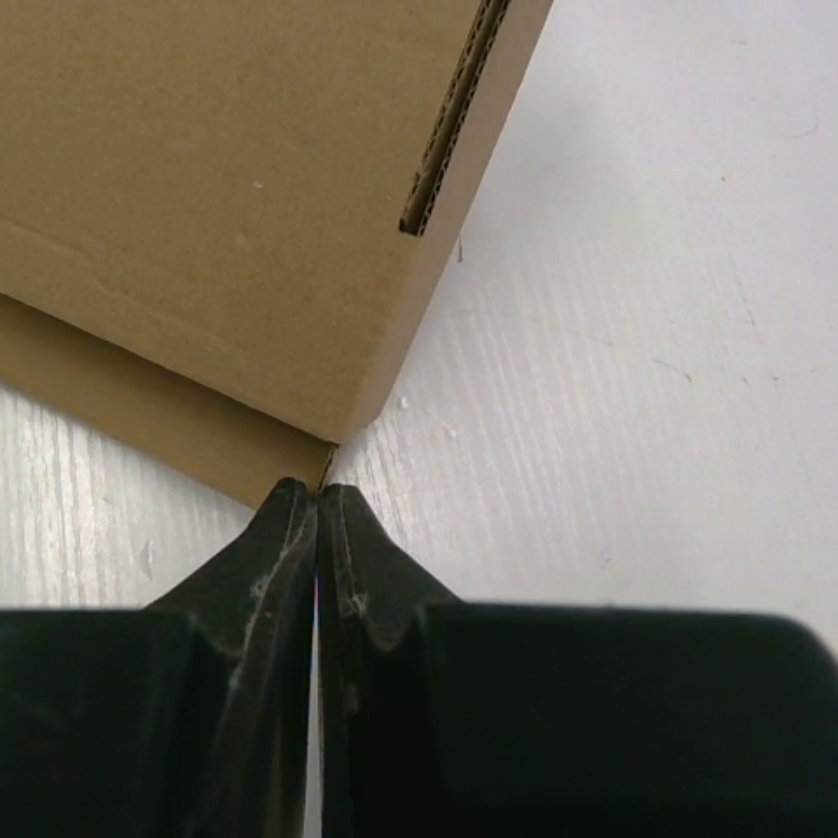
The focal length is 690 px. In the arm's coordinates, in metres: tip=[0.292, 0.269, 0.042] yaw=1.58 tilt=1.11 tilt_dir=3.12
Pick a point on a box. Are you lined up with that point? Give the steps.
Box: pixel (224, 191)
Going straight down, the gripper lands at: (310, 514)
Error right in the image ≈ -0.020 m
Error up in the image ≈ 0.058 m
Image right, in the arm's axes = (cos(yaw), sin(yaw)) = (cos(1.58), sin(1.58)) = (-0.009, 1.000)
Image up, in the arm's axes = (-sin(yaw), cos(yaw)) = (-1.000, -0.009)
Move = error right × image right + error up × image up = -0.020 × (-0.009, 1.000) + 0.058 × (-1.000, -0.009) = (-0.058, -0.021) m
Goal = tip + move = (0.292, 0.269) + (-0.058, -0.021) = (0.234, 0.248) m
Distance to move = √((-0.058)² + (-0.021)²) = 0.062 m
Lined up (within 0.02 m)? 0.062 ≥ 0.02, so no
